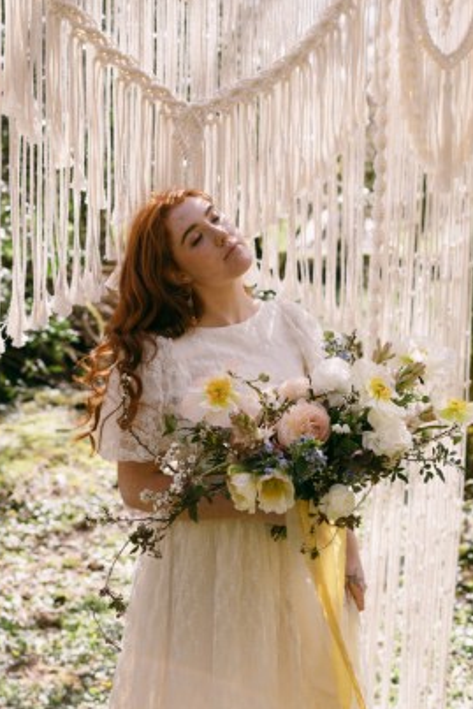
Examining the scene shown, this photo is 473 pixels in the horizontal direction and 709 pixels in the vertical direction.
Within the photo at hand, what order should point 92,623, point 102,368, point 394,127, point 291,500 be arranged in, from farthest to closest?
point 92,623
point 394,127
point 102,368
point 291,500

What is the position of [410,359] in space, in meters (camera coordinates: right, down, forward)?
(0.31, 0.01, 1.90)

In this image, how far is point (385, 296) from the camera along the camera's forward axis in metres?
2.45

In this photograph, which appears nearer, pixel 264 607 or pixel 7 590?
pixel 264 607

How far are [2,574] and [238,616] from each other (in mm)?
2189

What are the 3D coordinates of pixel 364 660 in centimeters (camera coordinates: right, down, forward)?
(29, 70, 244)

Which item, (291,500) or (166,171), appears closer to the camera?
(291,500)

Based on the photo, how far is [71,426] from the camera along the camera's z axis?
4941 mm

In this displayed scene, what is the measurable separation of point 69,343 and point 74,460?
89cm

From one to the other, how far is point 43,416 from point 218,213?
316cm

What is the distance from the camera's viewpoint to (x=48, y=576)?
3880mm

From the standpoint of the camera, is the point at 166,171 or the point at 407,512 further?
the point at 407,512

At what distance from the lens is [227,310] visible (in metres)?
2.04

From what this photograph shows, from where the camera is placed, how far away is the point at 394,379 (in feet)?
6.15

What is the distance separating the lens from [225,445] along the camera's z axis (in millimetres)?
1694

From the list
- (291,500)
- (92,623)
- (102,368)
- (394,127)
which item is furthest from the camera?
(92,623)

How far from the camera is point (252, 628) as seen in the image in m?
1.90

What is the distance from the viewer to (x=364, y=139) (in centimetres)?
229

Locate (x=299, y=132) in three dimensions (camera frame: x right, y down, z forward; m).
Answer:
(0.13, -0.46, 2.23)

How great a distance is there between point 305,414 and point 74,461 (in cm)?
308

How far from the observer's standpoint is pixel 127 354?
1904 millimetres

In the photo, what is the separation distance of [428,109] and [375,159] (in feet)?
0.60

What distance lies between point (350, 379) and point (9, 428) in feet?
10.9
